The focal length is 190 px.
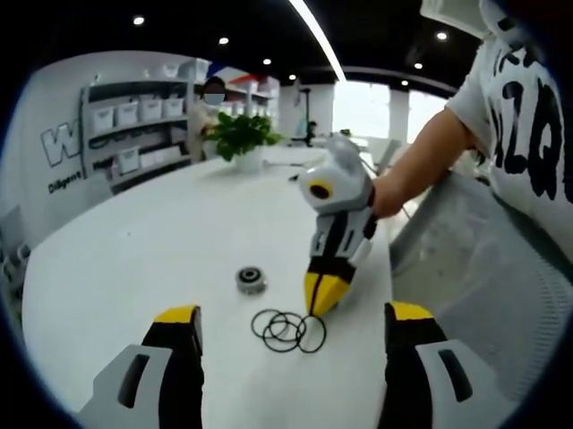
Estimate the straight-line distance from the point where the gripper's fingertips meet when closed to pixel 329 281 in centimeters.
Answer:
8.1

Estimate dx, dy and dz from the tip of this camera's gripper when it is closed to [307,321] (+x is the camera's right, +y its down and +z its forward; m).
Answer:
(0.016, 0.065, 0.092)

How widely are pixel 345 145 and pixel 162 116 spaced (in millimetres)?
2436

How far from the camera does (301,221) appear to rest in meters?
0.437

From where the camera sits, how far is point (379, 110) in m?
3.947

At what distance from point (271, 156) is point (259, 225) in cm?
95.8

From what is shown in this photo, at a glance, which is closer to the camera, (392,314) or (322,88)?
(392,314)

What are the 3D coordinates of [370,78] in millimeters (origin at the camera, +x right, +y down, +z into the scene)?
(2072, -3724, 3667)

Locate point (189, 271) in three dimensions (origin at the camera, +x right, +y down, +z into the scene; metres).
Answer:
(-0.170, 0.086, 0.278)

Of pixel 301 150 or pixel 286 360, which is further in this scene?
pixel 301 150

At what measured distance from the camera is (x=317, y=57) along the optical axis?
335.7 centimetres

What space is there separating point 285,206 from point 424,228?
0.344 m

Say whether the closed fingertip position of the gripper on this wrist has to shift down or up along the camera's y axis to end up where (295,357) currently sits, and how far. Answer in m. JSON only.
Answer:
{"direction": "down", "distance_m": 0.088}

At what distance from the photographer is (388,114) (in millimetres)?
3912

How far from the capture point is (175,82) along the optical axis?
5.235 feet

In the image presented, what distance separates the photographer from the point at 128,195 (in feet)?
2.163

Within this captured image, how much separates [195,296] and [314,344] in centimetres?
17.4

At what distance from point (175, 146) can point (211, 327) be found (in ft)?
9.143

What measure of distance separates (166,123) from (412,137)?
5.275 m

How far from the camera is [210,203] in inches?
21.05

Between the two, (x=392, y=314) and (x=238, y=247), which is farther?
(x=238, y=247)

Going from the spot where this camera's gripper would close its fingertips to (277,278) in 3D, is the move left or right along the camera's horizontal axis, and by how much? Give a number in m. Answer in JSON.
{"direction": "left", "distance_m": 0.025}

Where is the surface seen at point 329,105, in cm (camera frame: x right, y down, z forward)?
(101.4, -299.5, 430.1)

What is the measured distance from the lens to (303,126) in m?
2.048

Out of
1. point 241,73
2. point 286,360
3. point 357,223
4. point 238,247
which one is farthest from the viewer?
point 241,73

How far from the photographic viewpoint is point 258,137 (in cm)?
79.6

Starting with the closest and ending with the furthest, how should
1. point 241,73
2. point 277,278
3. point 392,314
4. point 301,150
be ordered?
point 392,314 < point 277,278 < point 301,150 < point 241,73
